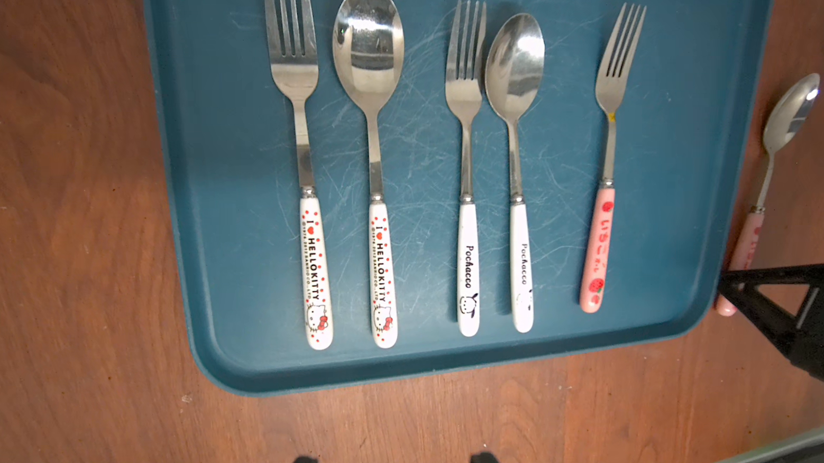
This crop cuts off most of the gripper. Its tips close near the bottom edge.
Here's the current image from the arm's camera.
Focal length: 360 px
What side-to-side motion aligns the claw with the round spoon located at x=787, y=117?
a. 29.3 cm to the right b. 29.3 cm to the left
a
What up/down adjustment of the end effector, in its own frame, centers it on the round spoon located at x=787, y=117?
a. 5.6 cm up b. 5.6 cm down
a
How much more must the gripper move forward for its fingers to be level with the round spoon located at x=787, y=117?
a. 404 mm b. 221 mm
b
